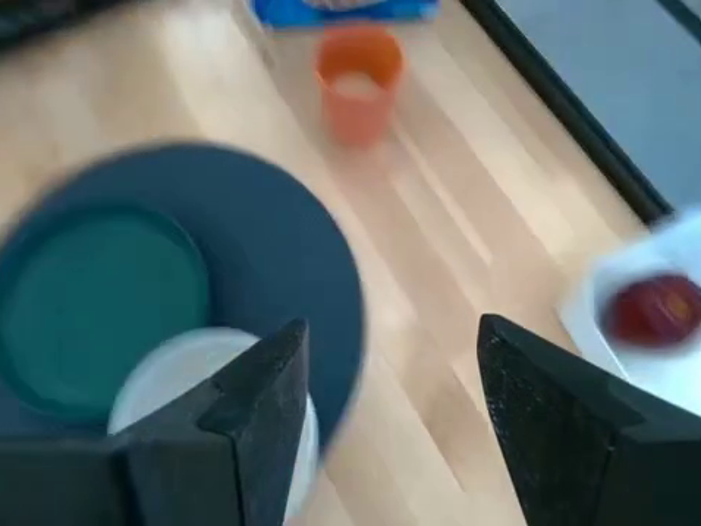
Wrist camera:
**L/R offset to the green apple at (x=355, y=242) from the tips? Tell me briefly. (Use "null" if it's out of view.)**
null

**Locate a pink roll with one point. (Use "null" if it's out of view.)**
null

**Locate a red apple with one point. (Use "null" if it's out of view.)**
(x=657, y=311)

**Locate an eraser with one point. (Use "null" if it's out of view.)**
null

